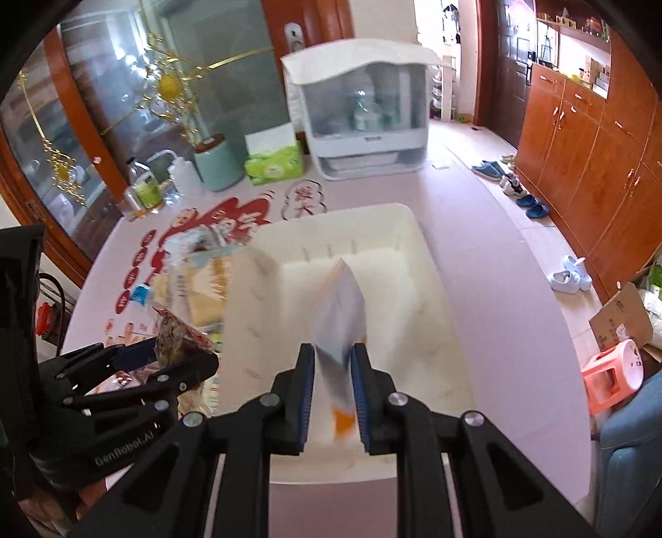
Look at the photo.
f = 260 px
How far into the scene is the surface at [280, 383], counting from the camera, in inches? 3.6 inches
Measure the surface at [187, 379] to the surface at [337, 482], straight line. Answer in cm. 14.5 centimeters
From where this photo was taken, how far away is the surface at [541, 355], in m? 0.256 meters
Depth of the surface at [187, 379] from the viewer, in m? 0.116 meters
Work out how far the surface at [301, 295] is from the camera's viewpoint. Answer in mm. 366 millimeters
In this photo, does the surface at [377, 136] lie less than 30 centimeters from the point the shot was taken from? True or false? False
